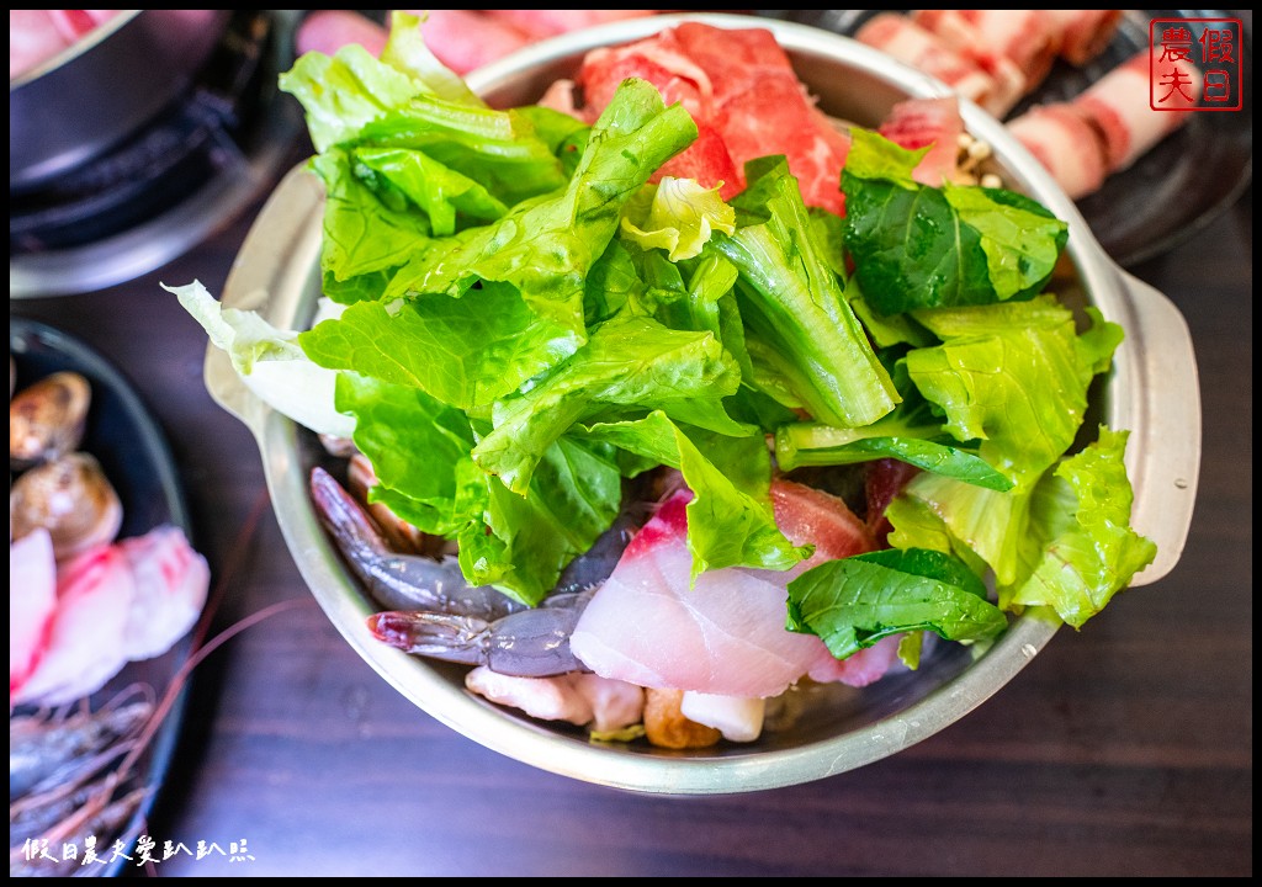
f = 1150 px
[request] Could you estimate how far the metal bowl at column 842, row 711 is from the camera?
[reply] approximately 29.1 centimeters
[request] What depth does the camera see the raw shrimp at column 492, row 637 at?
[reply] approximately 27.3 centimeters
[request] distance camera the black plate at column 1166, row 168
[reply] approximately 39.7 centimeters
